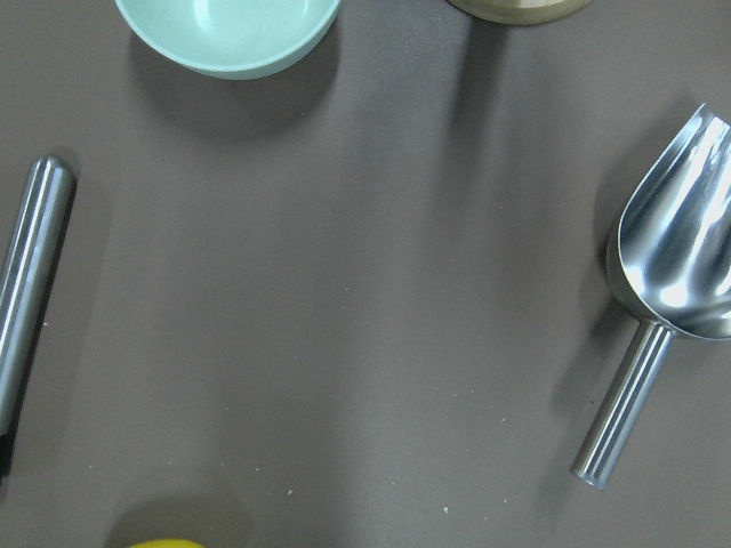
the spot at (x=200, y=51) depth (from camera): 32 centimetres
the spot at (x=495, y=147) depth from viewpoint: 33 centimetres
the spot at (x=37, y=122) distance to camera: 34 centimetres
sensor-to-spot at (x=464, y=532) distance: 33 centimetres
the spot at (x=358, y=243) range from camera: 33 centimetres
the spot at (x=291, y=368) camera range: 33 centimetres
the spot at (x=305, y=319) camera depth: 33 centimetres
